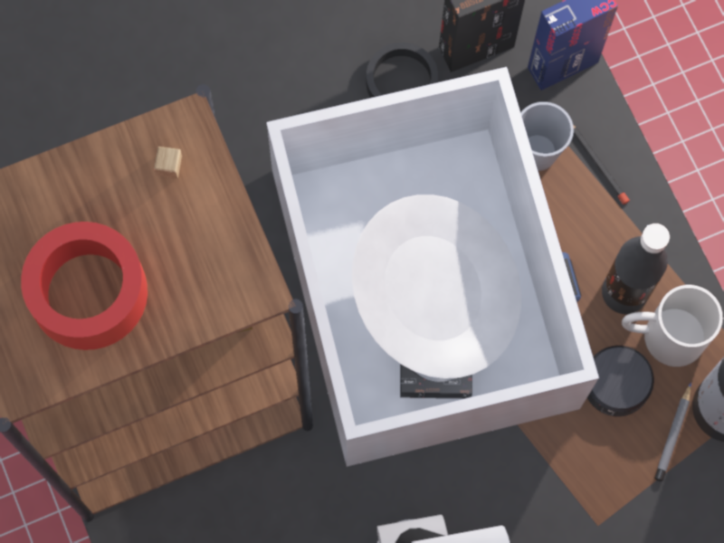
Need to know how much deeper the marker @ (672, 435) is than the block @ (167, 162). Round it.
Roughly 0.5 m.
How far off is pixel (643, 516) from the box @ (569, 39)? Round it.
About 0.6 m apart.
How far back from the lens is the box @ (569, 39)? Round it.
The box @ (569, 39) sits about 2.2 m away.
